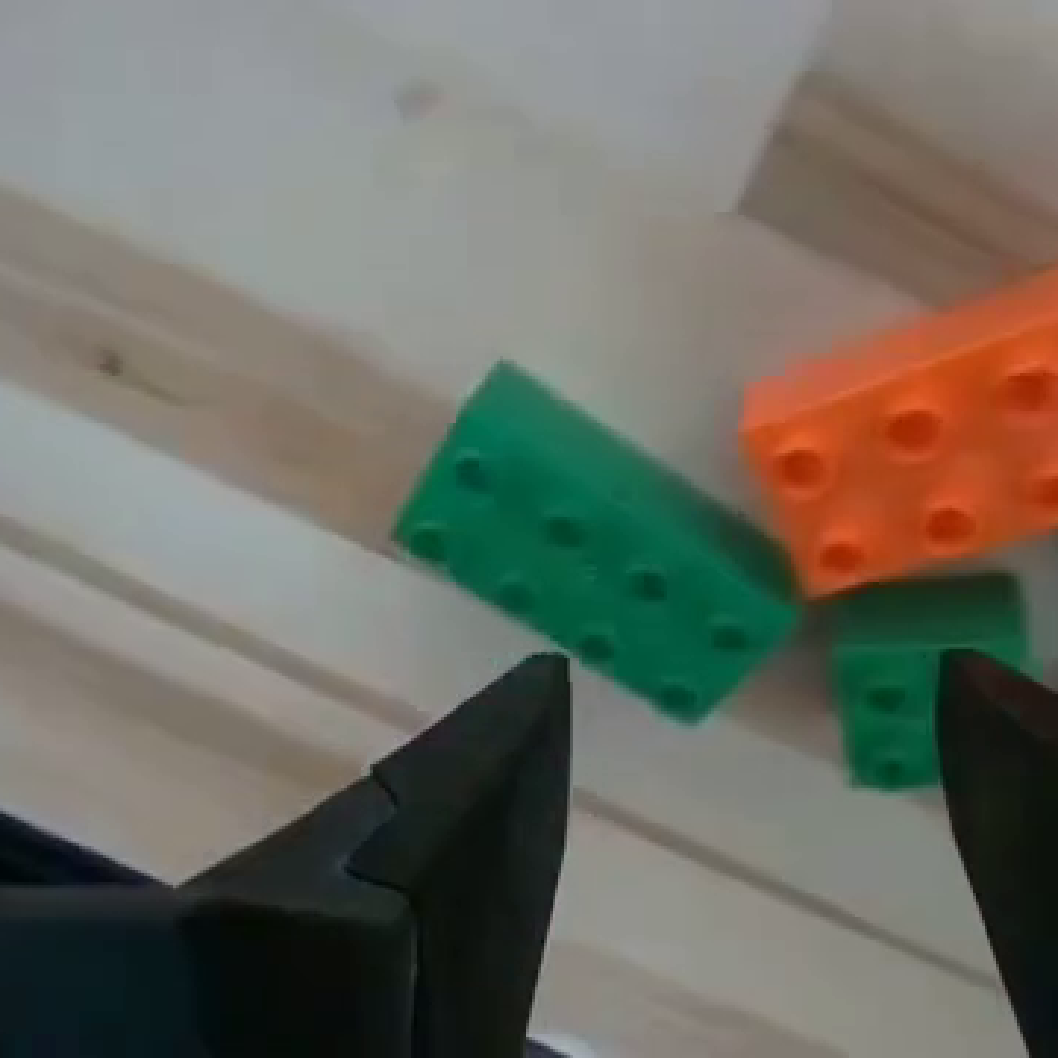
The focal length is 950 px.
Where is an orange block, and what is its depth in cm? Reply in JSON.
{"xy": [1033, 412], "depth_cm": 12.9}
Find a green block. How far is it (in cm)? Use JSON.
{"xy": [548, 515], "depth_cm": 15.5}
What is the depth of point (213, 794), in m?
0.24
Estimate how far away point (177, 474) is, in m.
0.19
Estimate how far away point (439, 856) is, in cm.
6.4
